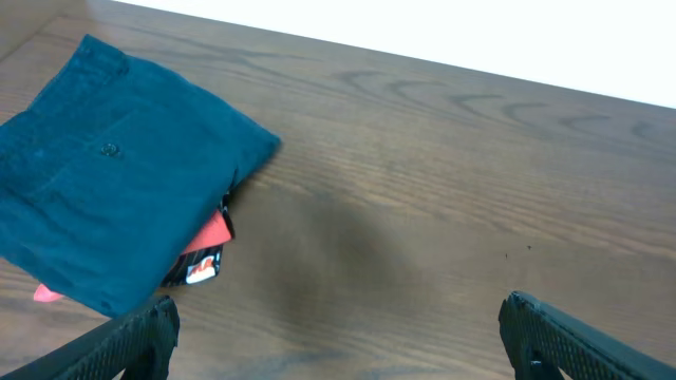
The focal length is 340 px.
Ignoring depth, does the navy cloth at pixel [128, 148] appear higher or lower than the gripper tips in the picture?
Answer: Higher.
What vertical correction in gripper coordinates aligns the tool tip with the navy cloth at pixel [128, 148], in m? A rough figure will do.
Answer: Down: 0.04 metres.
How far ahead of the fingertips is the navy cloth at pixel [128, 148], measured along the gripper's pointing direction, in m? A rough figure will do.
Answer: 0.26 metres.
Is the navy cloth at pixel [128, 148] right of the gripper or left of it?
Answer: Left.
